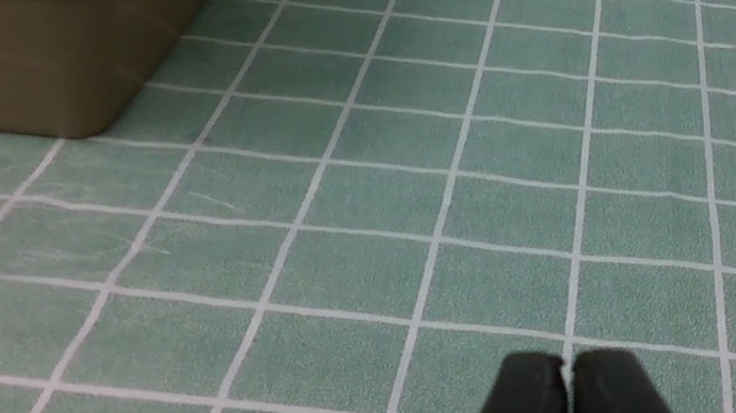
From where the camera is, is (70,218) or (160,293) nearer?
(160,293)

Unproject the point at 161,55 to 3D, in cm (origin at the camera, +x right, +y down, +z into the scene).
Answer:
(-8.5, -6.3, 48.0)

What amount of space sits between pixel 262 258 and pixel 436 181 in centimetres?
7.2

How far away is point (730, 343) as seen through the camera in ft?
1.120

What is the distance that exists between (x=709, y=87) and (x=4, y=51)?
0.898 feet

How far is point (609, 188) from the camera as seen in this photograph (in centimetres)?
40.7

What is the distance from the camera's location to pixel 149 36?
454 millimetres

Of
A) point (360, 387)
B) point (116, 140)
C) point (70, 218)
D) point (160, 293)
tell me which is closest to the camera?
point (360, 387)

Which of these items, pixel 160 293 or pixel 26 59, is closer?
pixel 160 293

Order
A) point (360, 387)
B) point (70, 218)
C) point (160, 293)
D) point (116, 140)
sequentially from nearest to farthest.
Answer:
1. point (360, 387)
2. point (160, 293)
3. point (70, 218)
4. point (116, 140)

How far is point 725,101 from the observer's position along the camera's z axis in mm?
452

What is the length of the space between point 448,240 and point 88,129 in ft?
0.480

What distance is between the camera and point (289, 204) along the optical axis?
0.405 m

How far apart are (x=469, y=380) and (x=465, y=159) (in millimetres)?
114

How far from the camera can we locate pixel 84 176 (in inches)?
16.63

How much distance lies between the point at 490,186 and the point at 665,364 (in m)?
0.104

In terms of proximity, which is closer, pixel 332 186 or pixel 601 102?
pixel 332 186

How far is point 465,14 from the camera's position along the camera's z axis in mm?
518

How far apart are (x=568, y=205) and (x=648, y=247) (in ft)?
0.116

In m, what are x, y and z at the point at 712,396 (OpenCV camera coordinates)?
(0.102, 0.057, 0.325)

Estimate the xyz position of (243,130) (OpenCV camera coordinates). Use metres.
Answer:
(-0.048, -0.030, 0.444)

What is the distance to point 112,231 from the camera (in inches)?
15.64

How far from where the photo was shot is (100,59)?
0.413 m
